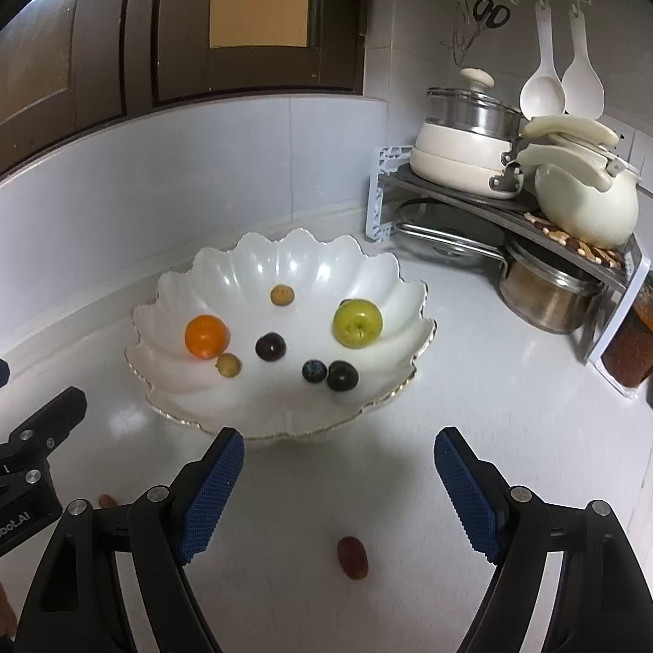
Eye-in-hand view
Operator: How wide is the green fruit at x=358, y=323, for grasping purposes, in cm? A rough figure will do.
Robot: 5 cm
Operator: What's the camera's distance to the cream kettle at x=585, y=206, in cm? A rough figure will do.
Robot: 24 cm
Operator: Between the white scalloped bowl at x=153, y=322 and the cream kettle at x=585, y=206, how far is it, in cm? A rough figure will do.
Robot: 48 cm
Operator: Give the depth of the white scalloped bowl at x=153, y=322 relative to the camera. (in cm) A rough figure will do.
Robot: 27 cm
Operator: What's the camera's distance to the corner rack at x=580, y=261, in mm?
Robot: 260 mm
